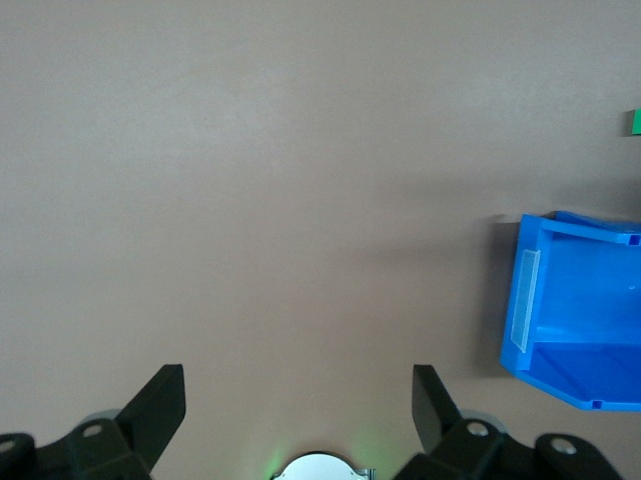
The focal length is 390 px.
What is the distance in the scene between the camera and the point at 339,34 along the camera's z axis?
1.761 feet

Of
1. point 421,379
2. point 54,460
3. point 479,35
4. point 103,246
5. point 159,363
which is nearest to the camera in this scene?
point 54,460

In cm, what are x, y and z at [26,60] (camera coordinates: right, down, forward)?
(-42.9, -26.6, 55.7)

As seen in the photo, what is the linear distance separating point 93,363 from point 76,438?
0.685 m

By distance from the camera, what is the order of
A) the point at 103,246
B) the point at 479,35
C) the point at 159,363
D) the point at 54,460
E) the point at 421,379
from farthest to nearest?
the point at 159,363 → the point at 103,246 → the point at 479,35 → the point at 421,379 → the point at 54,460

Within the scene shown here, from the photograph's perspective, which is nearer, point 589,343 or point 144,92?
point 144,92

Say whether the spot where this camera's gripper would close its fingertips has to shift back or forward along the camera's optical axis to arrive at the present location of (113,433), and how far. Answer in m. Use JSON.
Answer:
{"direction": "back", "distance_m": 0.061}

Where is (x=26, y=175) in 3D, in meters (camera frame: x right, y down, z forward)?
(-0.462, -0.107, 0.598)

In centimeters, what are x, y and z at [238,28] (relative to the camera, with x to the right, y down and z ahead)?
(-11.8, -30.2, 53.8)

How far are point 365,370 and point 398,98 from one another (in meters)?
0.441

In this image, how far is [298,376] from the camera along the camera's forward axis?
2.199 ft

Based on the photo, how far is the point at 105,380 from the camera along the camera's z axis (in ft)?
2.244

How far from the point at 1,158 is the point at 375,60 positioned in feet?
1.917

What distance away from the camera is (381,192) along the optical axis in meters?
0.589

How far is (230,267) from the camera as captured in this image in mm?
625

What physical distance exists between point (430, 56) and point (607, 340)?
1.780 feet

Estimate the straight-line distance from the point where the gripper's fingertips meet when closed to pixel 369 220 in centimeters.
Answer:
45.4

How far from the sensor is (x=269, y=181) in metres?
0.590

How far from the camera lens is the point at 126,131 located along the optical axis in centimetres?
57.8

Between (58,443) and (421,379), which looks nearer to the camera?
(58,443)

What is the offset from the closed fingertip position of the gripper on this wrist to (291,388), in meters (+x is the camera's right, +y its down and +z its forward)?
(-0.045, 0.190, 0.513)

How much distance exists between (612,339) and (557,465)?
0.705m

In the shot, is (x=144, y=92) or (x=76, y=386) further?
(x=76, y=386)

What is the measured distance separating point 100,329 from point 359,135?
538 mm

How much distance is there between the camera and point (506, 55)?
1.764 feet

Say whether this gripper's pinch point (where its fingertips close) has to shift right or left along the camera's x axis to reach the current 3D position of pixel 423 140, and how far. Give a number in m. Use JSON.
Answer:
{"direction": "right", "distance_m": 0.157}

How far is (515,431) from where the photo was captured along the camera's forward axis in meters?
0.687
